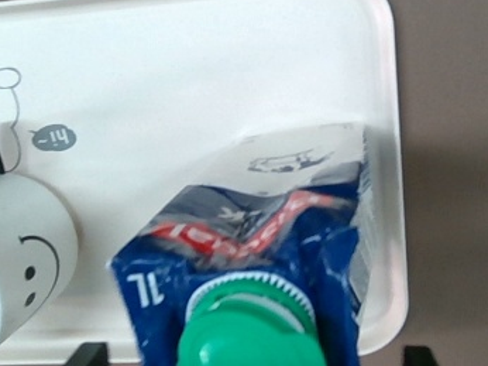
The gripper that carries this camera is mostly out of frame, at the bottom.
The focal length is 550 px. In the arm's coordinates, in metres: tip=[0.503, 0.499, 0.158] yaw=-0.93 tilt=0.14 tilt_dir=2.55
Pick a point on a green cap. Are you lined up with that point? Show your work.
Green cap: pixel (251, 359)
Where the gripper would land: (260, 363)
Offset right in the image ≈ 0.006 m
Offset up in the image ≈ 0.025 m
Image right, in the arm's axes = (cos(yaw), sin(yaw)) = (cos(-0.93), sin(-0.93)) = (0.598, -0.802)
Image up, in the arm's axes = (-sin(yaw), cos(yaw)) = (0.802, 0.598)
Move = offset right * image right + offset up * image up = 0.006 * (0.598, -0.802) + 0.025 * (0.802, 0.598) = (0.024, 0.010) m
New position = tip + move = (0.503, 0.499) + (0.024, 0.010) = (0.527, 0.509) m
Distance to move = sqrt(0.024^2 + 0.010^2) = 0.026 m
Lined up (within 0.02 m)? 0.026 >= 0.02, so no
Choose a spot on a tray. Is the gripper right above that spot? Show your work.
Tray: pixel (106, 92)
Where the gripper would land: (260, 363)
Offset right in the image ≈ -0.119 m
Offset up in the image ≈ 0.076 m
Image right, in the arm's axes = (cos(yaw), sin(yaw)) = (cos(-0.93), sin(-0.93)) = (0.598, -0.802)
Image up, in the arm's axes = (-sin(yaw), cos(yaw)) = (0.802, 0.598)
Move = offset right * image right + offset up * image up = -0.119 * (0.598, -0.802) + 0.076 * (0.802, 0.598) = (-0.010, 0.141) m
New position = tip + move = (0.503, 0.499) + (-0.010, 0.141) = (0.493, 0.640) m
Distance to move = sqrt((-0.010)^2 + 0.141^2) = 0.141 m
Lined up (within 0.02 m)? 0.141 >= 0.02, so no
